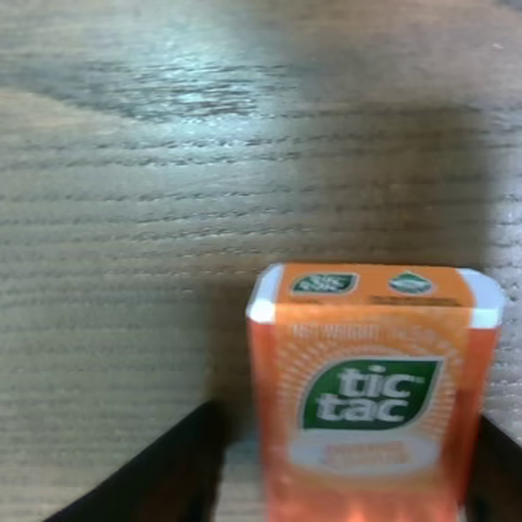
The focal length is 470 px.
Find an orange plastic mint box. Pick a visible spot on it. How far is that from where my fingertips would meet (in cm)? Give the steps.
Where the fingertips would meet: pixel (330, 436), depth ≈ 9.6 cm
Orange plastic mint box: pixel (373, 334), depth ≈ 6.7 cm
Ahead = object depth - fingertip depth = 6.7 - 9.6 = -2.9 cm
Right of the fingertips ≈ 0.6 cm
Down from the fingertips ≈ -2.5 cm
Distance = sqrt(ahead^2 + right^2 + down^2) = sqrt((-2.9)^2 + 0.6^2 + (-2.5)^2) = 3.9 cm
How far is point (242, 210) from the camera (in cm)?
7.9
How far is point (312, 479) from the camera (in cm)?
7.8
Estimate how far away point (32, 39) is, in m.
0.069
